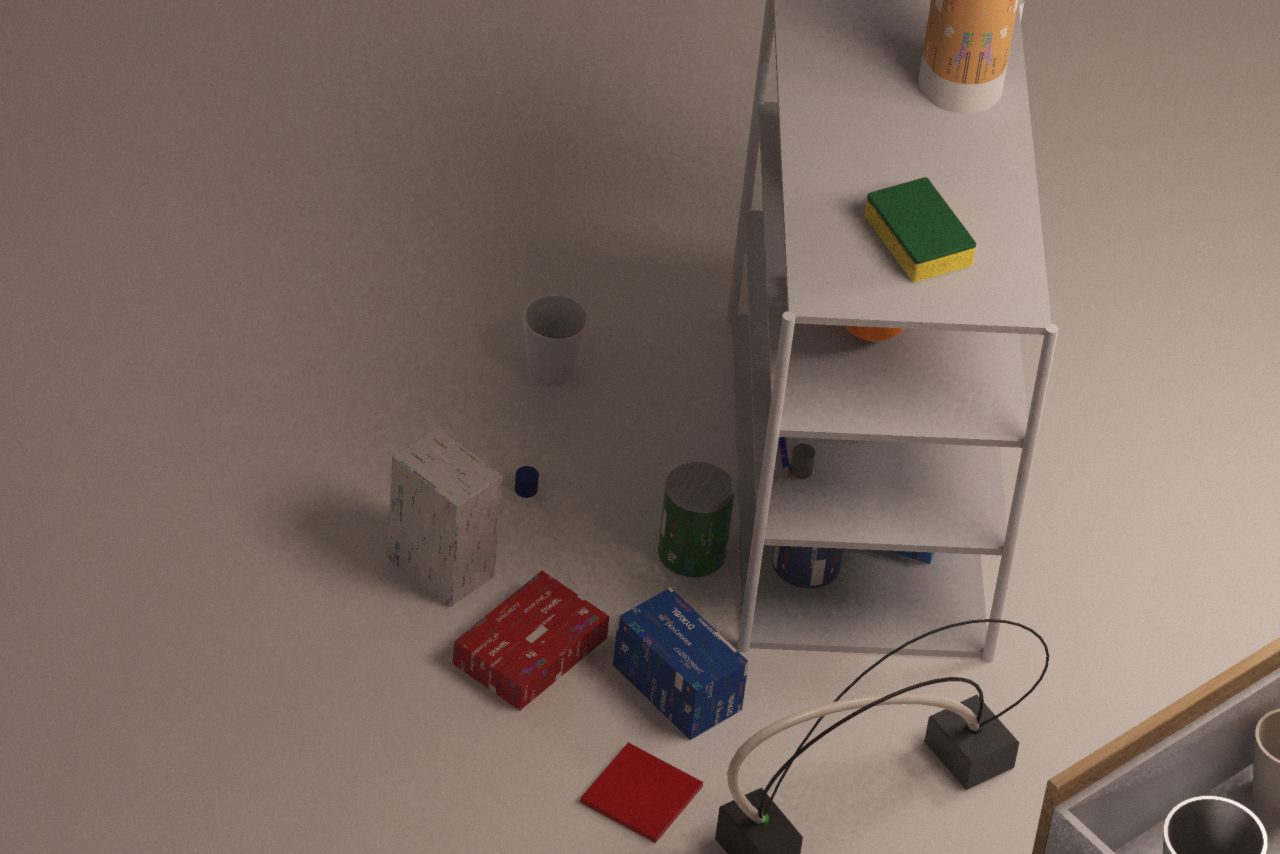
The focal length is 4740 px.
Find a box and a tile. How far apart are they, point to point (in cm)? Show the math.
Box: pixel (680, 663), depth ≈ 489.7 cm
Tile: pixel (641, 792), depth ≈ 486.4 cm
Difference across the image ≈ 13.7 cm
Depth difference = 489.7 − 486.4 = 3.3 cm
Distance = √(difference across the image² + depth difference²) = √(13.7² + 3.3²) = 14.1 cm
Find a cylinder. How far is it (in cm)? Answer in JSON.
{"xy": [526, 482], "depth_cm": 513.6}
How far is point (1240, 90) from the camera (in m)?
5.714
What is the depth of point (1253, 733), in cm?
425.4
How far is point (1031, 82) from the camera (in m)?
5.695
